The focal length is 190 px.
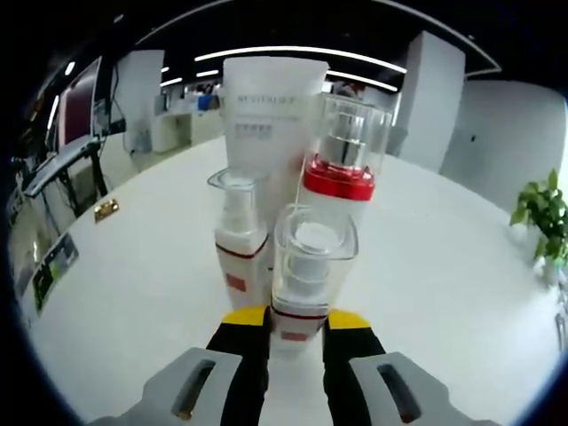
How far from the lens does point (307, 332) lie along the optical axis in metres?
0.089

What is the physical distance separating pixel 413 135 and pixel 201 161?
2.551m

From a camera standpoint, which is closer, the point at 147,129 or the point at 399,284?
the point at 399,284

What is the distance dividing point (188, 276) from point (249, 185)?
0.457 ft

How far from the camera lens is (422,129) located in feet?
6.052

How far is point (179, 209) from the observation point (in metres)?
0.258

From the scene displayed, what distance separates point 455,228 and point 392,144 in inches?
63.23

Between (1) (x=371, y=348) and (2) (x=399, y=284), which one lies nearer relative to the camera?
(1) (x=371, y=348)

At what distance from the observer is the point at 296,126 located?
92 mm

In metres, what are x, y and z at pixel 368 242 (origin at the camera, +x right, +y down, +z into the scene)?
(0.103, 0.029, 0.252)

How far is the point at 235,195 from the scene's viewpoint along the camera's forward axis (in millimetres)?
91

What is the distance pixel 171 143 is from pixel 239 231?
3536 millimetres

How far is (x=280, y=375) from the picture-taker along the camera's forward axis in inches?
4.25

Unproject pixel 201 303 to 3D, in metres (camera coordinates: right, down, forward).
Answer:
(-0.088, 0.076, 0.148)

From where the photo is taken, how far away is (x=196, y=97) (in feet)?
6.647

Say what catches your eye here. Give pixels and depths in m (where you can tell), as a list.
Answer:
- small bottle [311, 274]: 0.075 m
- table [133, 292]

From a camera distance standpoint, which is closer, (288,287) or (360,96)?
(288,287)

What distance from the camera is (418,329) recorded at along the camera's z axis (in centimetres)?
14.3
